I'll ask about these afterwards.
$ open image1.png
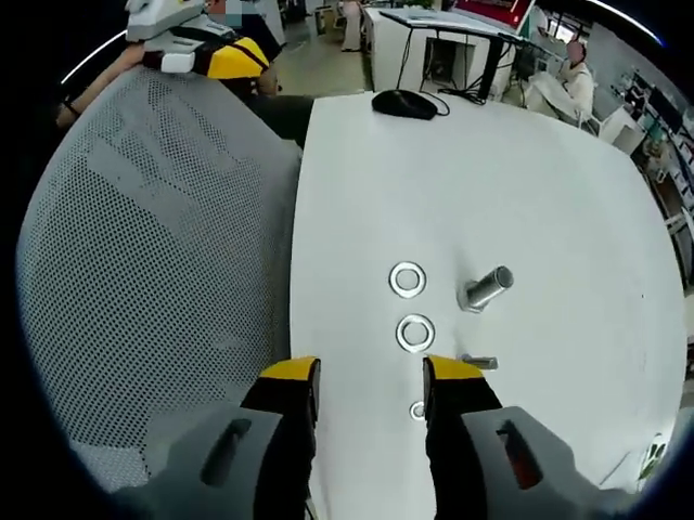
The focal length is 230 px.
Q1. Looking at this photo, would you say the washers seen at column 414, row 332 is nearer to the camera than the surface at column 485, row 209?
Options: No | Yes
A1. Yes

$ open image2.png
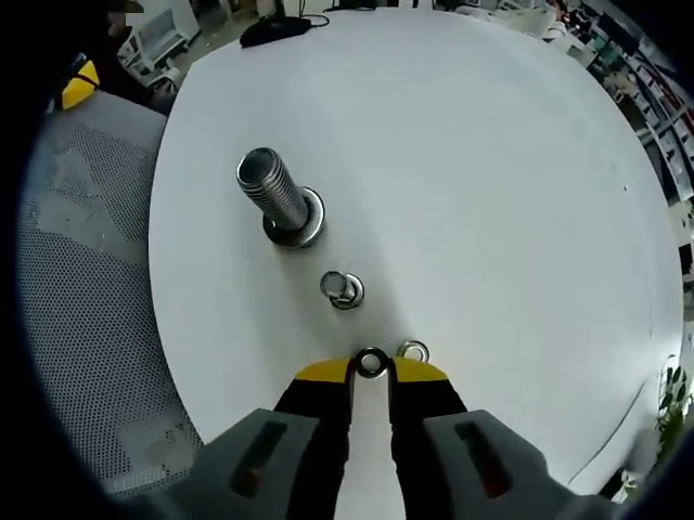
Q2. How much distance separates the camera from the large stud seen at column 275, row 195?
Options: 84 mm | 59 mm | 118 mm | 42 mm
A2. 84 mm

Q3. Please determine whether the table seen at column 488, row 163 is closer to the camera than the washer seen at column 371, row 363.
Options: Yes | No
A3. No

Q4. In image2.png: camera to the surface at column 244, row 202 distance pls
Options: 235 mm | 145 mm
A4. 145 mm

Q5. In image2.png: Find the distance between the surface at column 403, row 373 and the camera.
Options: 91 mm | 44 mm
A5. 91 mm

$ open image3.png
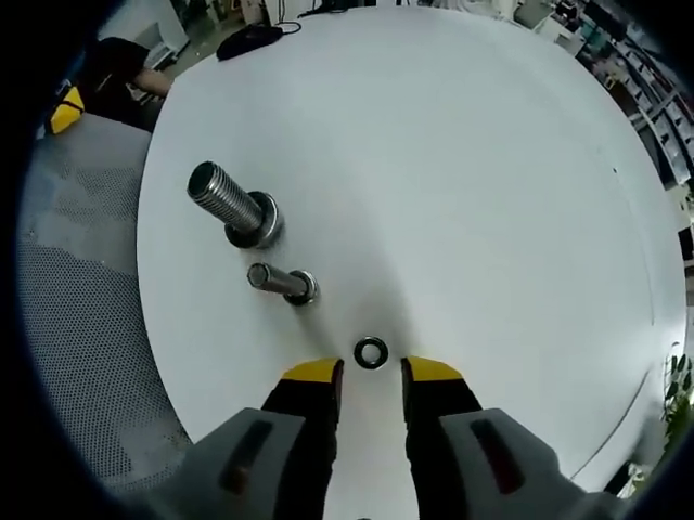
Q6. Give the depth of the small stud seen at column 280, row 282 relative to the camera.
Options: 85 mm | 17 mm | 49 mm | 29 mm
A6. 85 mm

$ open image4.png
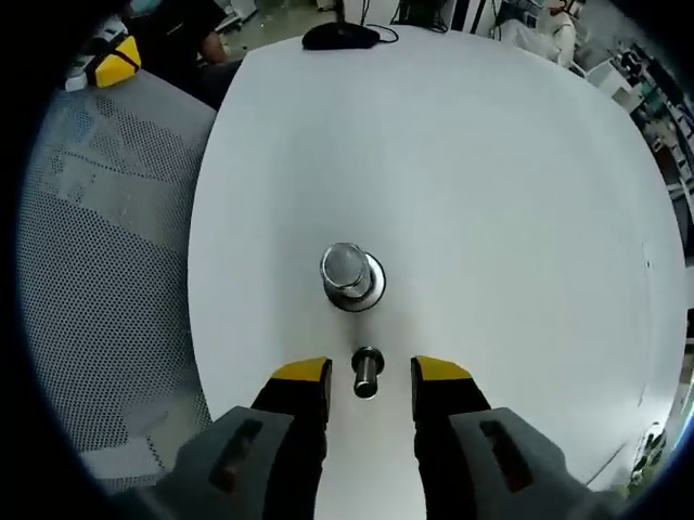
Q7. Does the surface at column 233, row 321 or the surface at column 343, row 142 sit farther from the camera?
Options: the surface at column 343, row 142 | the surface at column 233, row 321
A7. the surface at column 343, row 142

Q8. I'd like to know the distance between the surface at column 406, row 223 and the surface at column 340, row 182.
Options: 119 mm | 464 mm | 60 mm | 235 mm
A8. 60 mm

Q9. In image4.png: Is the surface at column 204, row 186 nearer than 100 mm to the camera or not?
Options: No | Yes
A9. No

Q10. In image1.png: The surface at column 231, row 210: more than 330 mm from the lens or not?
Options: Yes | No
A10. No

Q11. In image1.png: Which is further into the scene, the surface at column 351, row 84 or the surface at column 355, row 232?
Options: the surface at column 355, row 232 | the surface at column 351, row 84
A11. the surface at column 351, row 84

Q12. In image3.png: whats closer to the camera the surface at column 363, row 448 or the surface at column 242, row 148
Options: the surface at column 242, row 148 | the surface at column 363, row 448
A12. the surface at column 363, row 448

